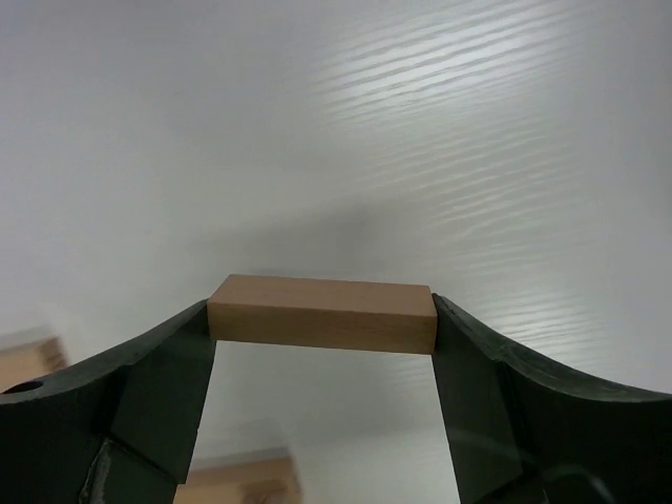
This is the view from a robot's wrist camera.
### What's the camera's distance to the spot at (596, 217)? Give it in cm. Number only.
18.7

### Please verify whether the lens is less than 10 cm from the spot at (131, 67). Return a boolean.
false

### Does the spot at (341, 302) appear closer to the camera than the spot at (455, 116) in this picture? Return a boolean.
true

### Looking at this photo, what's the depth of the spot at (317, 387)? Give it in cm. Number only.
21.8

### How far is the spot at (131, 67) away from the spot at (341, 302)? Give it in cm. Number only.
14.9

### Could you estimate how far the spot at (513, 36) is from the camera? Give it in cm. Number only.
17.3

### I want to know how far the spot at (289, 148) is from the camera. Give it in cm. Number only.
19.2

